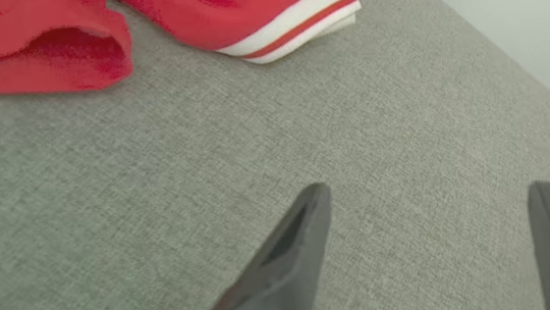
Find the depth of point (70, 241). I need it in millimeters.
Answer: 171 mm
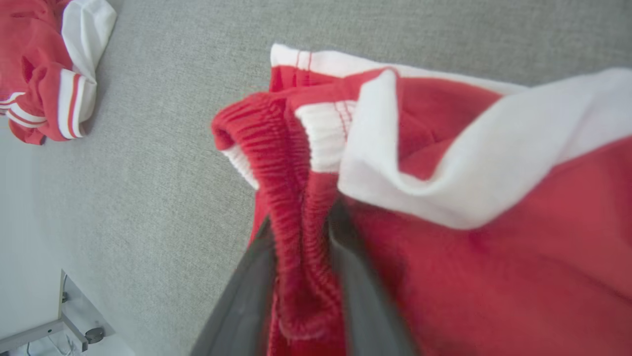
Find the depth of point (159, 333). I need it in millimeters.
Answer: 199 mm
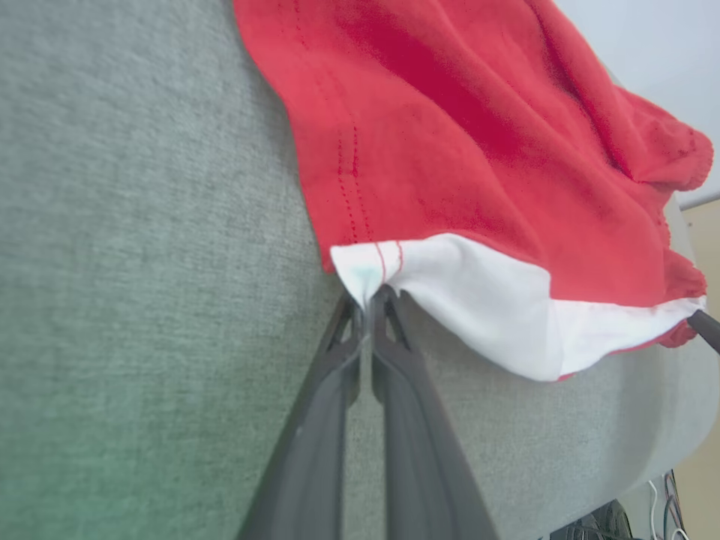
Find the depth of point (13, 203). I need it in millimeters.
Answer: 70 mm
